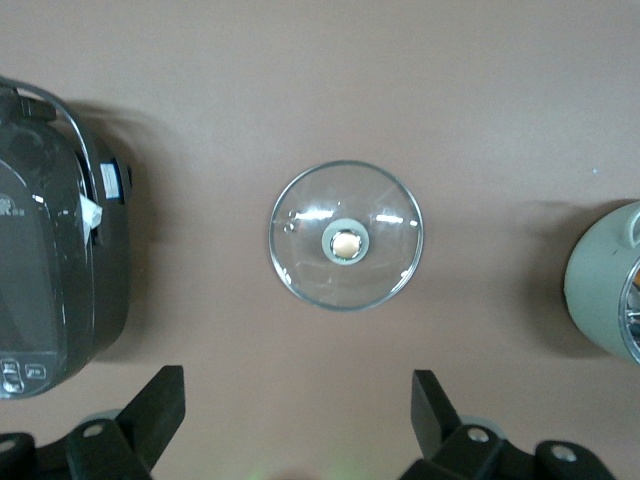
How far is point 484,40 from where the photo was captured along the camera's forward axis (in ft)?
1.83

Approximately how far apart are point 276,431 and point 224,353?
169 millimetres

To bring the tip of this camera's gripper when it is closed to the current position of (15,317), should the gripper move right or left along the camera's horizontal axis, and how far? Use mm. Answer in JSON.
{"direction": "left", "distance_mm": 340}

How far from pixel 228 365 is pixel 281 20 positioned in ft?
1.79

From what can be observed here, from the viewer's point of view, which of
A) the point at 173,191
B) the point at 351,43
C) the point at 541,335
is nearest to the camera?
the point at 351,43

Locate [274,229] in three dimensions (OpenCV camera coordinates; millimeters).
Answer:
(-76, -23, 610)

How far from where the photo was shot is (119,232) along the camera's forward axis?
0.53 metres

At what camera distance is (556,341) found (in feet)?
2.11

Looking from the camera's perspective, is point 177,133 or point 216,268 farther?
point 216,268

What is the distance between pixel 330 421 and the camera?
0.67 metres

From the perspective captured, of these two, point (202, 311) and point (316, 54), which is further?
point (202, 311)

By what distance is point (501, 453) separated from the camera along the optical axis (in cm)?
9.9

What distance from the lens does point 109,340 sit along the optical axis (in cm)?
54.5

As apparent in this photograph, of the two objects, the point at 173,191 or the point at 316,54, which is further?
the point at 173,191

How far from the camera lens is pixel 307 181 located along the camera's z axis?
1.956 feet

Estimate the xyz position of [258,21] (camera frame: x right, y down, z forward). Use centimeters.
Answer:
(-9.3, -32.1, 55.5)

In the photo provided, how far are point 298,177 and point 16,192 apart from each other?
0.34 metres

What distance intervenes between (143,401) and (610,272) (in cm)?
58.7

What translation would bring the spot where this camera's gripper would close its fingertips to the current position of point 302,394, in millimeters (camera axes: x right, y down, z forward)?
(-25, 195, 497)

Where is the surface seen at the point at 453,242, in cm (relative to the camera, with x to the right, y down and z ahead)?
(20.7, -0.3, 61.3)

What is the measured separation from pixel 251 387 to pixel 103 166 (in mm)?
414

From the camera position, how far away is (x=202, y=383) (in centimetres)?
65.9

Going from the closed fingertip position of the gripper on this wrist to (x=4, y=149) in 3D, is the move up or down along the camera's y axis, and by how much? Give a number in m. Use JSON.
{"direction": "up", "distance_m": 0.161}

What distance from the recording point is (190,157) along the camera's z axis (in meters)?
0.59

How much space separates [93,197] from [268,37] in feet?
1.07

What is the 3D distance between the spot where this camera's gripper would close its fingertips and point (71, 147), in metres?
0.44

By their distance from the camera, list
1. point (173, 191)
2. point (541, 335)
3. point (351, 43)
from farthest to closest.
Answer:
point (541, 335)
point (173, 191)
point (351, 43)
